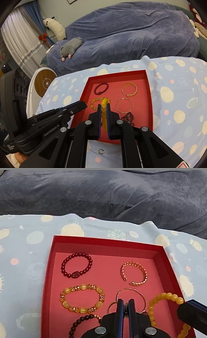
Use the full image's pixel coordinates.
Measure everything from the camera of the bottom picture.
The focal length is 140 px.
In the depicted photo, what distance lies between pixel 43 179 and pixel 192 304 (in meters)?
0.870

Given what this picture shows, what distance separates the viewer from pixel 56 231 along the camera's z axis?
1.122ft

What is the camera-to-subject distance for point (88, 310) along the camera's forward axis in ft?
0.736

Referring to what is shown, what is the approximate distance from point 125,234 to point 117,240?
109mm

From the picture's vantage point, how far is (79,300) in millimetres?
238

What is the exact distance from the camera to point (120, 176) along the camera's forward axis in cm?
84.0

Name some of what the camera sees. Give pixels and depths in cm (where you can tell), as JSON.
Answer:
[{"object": "blue-grey cover", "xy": [102, 174], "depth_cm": 80.9}, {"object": "yellow bead bracelet", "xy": [163, 295]}, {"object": "red tray", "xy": [102, 242], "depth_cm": 28.8}, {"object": "dark brown bracelet", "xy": [81, 323]}, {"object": "gold open cuff", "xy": [144, 273], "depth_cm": 30.1}, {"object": "dark red bead bracelet", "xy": [76, 275]}]

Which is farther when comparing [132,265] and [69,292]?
[132,265]

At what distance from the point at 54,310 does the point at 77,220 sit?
0.790 feet

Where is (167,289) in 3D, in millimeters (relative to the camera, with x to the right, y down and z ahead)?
(135, 76, 272)

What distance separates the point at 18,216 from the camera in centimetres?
35.5

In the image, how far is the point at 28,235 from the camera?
0.314 meters

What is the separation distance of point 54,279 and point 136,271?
0.176m

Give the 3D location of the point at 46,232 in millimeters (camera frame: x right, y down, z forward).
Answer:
(-142, -54, 333)

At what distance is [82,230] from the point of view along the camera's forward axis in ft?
1.176

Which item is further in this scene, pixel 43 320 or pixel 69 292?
pixel 69 292

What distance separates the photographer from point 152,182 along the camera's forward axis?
96.5 centimetres

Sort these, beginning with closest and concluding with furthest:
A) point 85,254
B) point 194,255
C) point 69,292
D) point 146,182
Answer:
point 69,292, point 85,254, point 194,255, point 146,182
